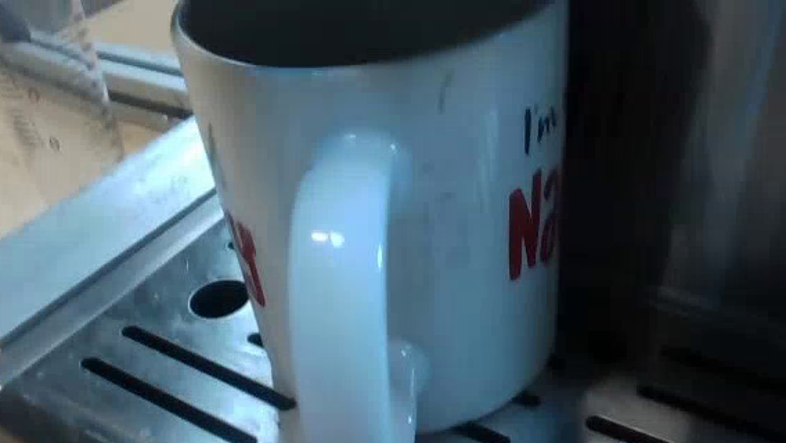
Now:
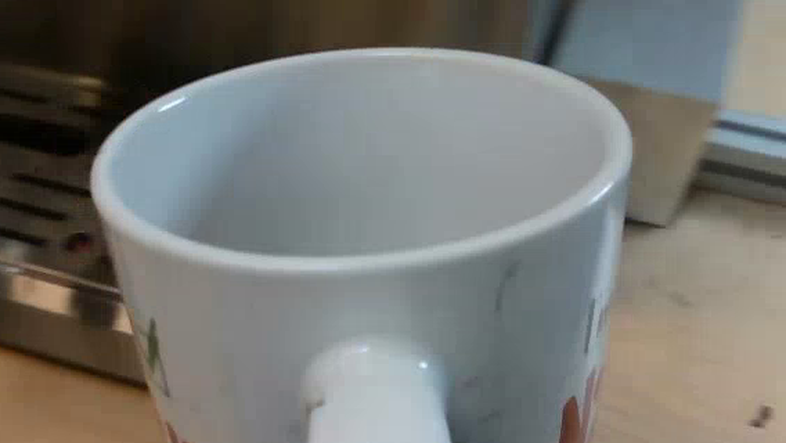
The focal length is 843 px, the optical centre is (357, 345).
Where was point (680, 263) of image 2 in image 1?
out of view
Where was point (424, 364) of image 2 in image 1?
moved
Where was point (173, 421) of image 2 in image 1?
moved
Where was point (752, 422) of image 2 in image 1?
out of view
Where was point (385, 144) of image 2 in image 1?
out of view
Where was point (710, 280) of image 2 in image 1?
out of view
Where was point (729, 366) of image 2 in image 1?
out of view
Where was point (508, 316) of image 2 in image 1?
moved
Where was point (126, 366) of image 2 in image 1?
out of view
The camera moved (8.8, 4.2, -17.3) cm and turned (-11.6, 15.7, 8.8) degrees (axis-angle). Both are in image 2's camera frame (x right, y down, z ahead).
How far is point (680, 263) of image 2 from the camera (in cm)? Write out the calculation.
Same point in image 1: out of view, so can't triangulate
Depth by eye ≈ 42.0 cm
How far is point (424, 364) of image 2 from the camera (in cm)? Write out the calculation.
Same point in image 1: it moved, so can't triangulate
Depth by eye ≈ 10.9 cm
